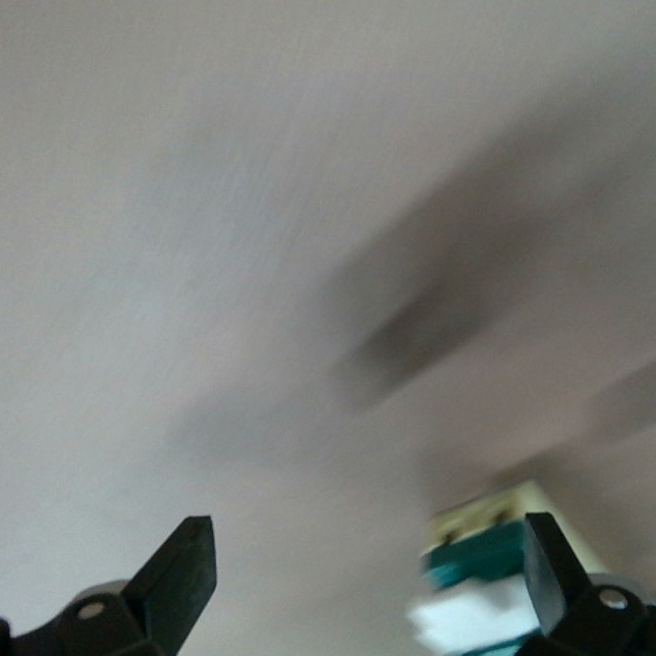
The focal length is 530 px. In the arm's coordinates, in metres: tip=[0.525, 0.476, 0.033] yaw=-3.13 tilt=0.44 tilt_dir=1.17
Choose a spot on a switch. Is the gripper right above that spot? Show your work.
Switch: pixel (491, 581)
Where the gripper would land: (391, 448)
Gap right in the image ≈ 0.039 m
Gap up in the image ≈ -0.029 m
Image right, in the arm's axes = (cos(yaw), sin(yaw)) = (cos(-3.13), sin(-3.13)) = (-1.000, -0.012)
Image up, in the arm's axes = (-sin(yaw), cos(yaw)) = (0.012, -1.000)
Move = gap right · image right + gap up · image up = 0.039 · (-1.000, -0.012) + (-0.029) · (0.012, -1.000) = (-0.039, 0.029) m
New position = tip + move = (0.525, 0.476) + (-0.039, 0.029) = (0.486, 0.505) m
Length of the move = √((-0.039)² + 0.029²) = 0.049 m
Lined up (within 0.02 m)? 0.049 ≥ 0.02, so no
